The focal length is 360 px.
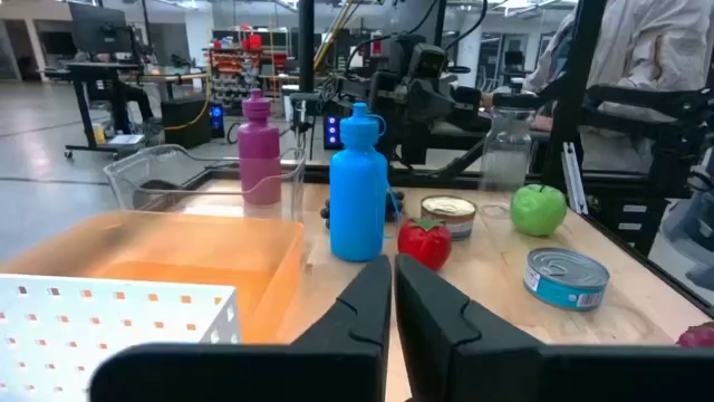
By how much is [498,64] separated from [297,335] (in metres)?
4.63

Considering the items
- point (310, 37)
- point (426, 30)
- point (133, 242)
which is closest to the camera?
point (133, 242)

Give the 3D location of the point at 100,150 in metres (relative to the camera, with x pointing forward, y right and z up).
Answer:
(4.068, -2.947, 0.614)

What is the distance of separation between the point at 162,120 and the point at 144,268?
446.1 cm

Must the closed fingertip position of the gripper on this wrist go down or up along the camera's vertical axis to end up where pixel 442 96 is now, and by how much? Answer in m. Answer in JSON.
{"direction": "up", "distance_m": 0.179}

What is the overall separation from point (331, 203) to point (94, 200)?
326.4 centimetres

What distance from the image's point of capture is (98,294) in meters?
0.21

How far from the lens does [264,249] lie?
443 mm

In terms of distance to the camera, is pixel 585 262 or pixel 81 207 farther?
pixel 81 207

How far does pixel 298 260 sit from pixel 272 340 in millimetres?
98

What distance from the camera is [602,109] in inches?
29.09

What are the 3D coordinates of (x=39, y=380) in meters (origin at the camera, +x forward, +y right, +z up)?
(0.238, -0.213, -0.117)

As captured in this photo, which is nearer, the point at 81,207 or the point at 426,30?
the point at 426,30

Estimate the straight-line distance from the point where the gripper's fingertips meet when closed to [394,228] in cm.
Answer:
46.6

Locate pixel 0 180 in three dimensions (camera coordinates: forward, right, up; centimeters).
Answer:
(327.8, -329.2, 21.9)

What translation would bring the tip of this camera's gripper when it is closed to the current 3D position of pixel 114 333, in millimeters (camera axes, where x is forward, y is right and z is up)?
(110, -161, -60)

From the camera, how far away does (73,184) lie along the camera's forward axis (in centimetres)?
324.6

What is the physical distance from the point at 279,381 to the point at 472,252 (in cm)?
50.0

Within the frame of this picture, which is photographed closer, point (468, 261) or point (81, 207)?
point (468, 261)

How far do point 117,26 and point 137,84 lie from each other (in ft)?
2.86

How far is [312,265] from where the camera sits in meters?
0.47

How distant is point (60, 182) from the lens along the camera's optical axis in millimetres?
3266

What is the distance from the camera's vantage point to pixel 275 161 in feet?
2.06

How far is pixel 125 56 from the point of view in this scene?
3.93m

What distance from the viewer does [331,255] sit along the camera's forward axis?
48.9 centimetres

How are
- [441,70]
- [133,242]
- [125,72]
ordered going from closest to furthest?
1. [133,242]
2. [441,70]
3. [125,72]

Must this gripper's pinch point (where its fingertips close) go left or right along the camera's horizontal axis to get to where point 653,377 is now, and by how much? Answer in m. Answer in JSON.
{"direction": "right", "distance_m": 0.019}
